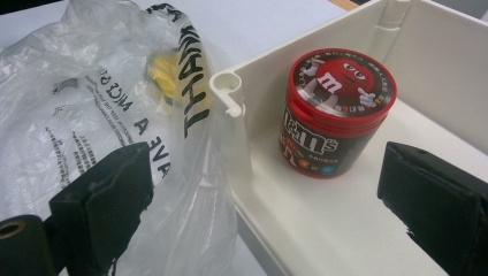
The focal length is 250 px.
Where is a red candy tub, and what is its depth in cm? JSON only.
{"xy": [336, 113], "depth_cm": 13.8}
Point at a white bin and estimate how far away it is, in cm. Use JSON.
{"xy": [437, 69], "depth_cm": 20.8}
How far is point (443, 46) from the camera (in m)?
0.20
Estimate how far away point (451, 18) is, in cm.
18.8
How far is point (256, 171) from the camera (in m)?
0.20
